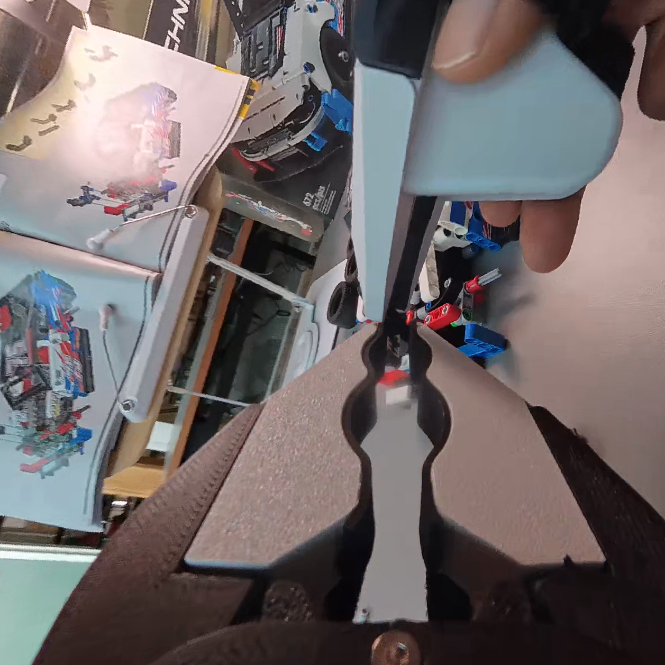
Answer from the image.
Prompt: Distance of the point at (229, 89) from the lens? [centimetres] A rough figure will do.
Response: 52

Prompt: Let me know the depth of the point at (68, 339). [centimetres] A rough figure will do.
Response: 43

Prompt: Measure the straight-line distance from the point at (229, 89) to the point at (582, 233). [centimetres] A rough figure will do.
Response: 45

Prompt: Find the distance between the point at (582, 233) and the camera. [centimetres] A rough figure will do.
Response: 18

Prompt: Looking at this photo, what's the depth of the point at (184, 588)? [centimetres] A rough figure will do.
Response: 6

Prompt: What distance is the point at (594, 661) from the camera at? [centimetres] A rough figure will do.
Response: 4

